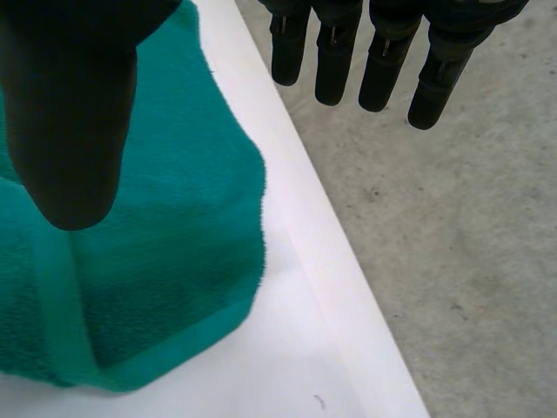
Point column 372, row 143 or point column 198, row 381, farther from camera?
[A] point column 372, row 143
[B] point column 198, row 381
[A]

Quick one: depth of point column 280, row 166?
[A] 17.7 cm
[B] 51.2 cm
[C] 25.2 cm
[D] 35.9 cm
[B]

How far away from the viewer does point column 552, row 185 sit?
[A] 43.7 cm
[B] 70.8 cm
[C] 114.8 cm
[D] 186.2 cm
[A]

